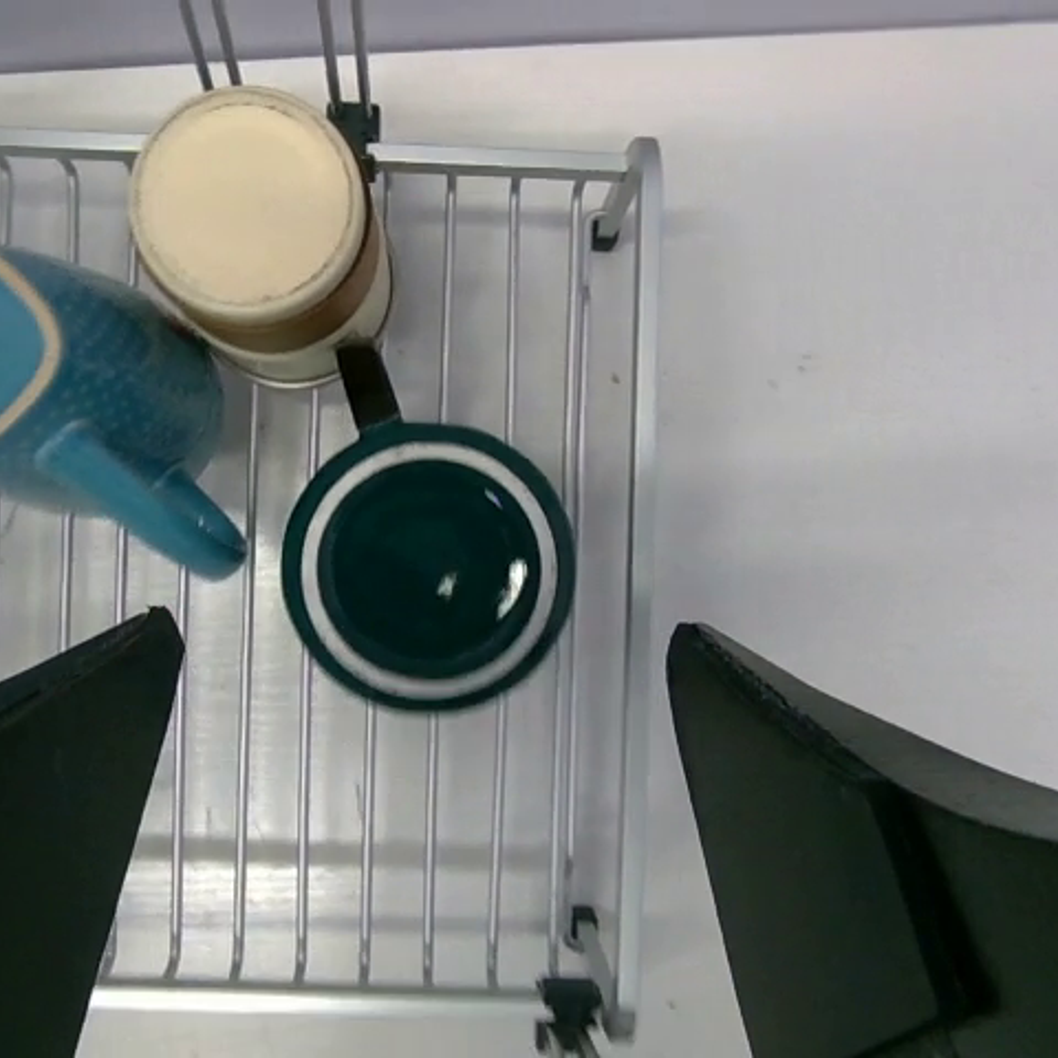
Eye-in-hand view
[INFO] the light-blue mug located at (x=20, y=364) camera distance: 21.4 centimetres
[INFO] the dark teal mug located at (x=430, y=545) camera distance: 23.7 centimetres
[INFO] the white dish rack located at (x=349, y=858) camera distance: 36.5 centimetres
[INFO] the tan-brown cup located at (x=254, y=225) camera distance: 23.4 centimetres
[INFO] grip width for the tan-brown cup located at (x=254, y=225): 8.6 centimetres
